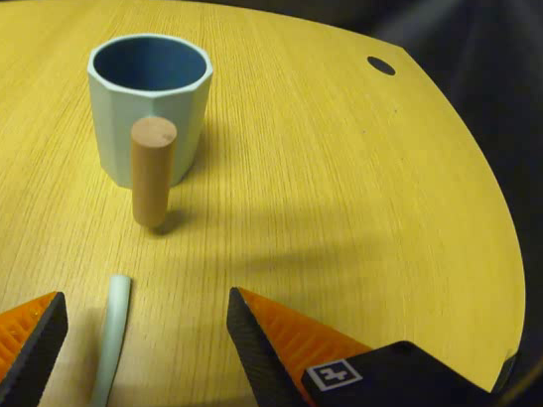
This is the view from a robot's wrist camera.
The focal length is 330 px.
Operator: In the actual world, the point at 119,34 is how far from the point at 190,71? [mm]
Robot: Approximately 265 mm
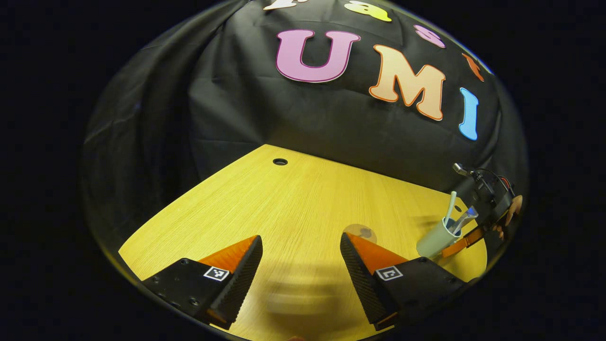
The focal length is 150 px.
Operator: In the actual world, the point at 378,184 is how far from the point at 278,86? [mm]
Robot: Approximately 575 mm
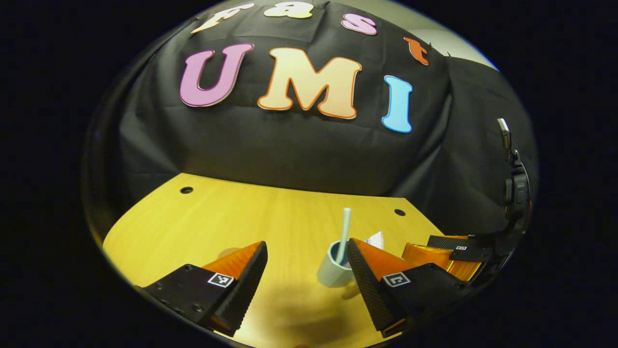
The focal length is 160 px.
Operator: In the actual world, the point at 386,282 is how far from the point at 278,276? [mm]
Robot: Approximately 263 mm
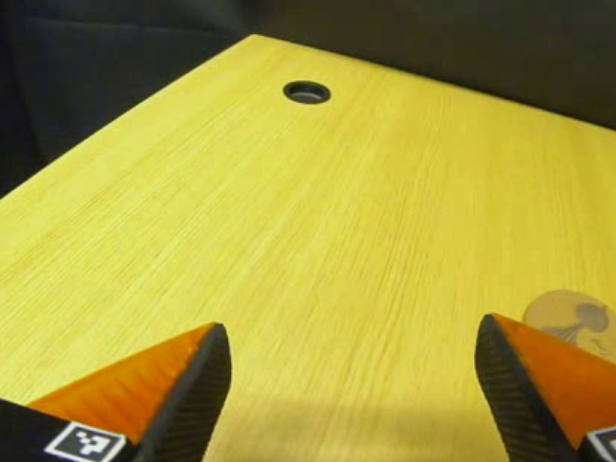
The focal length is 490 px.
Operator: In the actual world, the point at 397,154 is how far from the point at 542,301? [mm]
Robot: Approximately 213 mm
